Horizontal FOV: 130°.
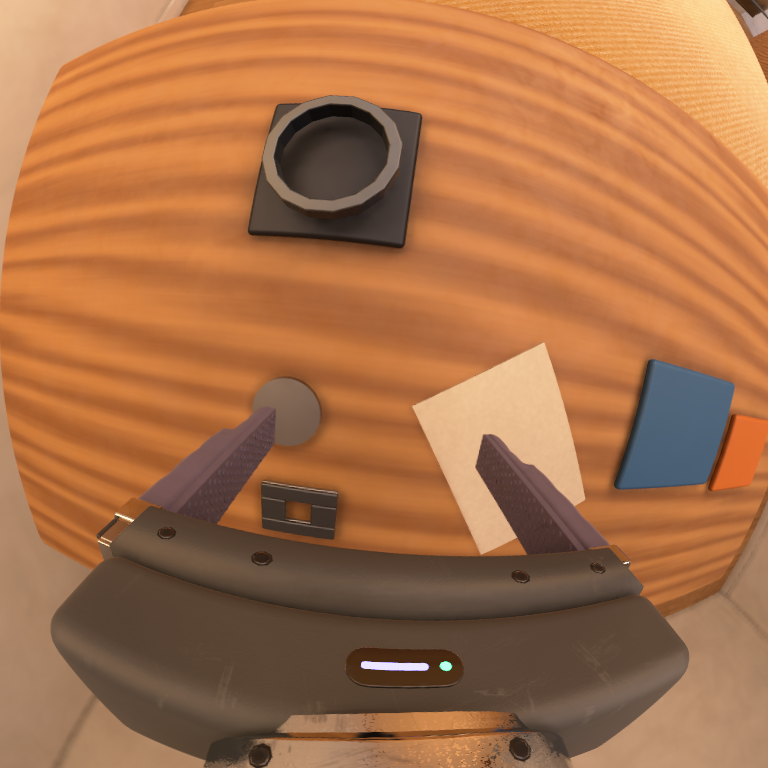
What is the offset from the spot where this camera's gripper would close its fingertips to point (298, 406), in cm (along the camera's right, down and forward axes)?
(-7.3, -1.5, 9.0)

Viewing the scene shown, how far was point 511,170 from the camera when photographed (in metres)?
0.261

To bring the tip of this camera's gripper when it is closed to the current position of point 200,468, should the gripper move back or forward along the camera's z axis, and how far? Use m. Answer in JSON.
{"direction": "back", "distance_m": 0.094}

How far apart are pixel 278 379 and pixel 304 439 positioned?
60 mm

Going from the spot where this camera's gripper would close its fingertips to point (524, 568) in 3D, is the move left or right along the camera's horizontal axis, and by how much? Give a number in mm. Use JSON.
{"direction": "right", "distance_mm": 37}

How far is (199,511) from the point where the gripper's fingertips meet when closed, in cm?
12.2

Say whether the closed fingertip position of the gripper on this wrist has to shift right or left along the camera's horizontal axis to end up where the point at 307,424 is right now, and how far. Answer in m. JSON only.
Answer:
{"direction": "left", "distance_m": 0.066}

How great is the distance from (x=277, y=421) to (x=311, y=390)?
0.044 meters

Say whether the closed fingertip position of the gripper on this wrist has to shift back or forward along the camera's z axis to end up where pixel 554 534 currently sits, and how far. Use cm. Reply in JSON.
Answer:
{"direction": "back", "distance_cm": 9.8}

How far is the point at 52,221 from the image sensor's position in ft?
0.801

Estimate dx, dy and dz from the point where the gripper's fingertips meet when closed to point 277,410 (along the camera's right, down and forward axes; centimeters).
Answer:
(-9.3, -1.1, 9.0)

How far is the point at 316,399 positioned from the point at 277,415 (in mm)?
40

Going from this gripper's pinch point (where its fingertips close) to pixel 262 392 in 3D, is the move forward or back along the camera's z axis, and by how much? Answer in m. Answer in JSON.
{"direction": "forward", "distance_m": 0.086}

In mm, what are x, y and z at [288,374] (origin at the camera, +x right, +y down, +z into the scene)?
(-86, -9, 297)

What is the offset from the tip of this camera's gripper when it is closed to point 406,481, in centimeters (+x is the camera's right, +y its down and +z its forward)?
(2.5, 6.1, 11.7)

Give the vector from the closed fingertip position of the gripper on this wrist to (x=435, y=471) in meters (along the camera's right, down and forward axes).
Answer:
(0.054, 0.051, 0.116)

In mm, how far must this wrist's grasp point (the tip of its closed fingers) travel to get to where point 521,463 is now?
86

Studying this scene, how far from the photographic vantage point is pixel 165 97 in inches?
8.84

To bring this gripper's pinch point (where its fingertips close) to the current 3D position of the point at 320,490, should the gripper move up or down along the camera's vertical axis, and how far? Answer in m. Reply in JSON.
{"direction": "down", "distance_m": 0.070}

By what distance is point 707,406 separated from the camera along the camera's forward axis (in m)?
0.306
